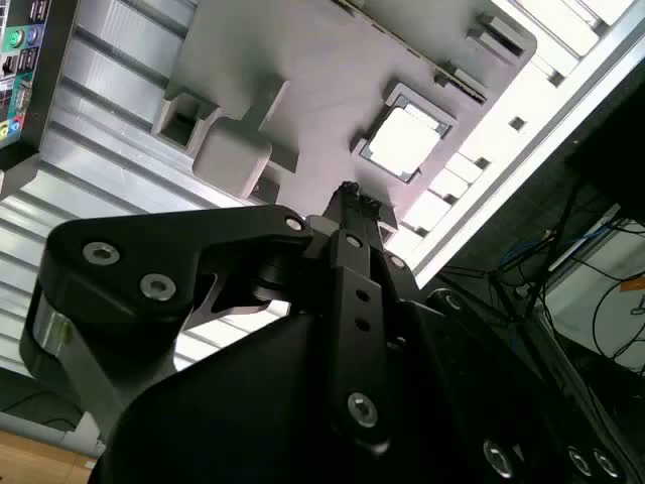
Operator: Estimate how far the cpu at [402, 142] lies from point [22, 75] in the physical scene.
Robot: Straight line: 0.271 metres.
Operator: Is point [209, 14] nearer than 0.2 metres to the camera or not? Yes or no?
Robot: No
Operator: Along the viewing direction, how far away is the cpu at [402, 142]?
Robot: I'd estimate 0.302 metres.
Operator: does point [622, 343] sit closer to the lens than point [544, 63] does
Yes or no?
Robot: No
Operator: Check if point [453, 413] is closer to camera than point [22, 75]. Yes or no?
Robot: Yes
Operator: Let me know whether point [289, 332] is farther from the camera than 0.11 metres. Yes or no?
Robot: No
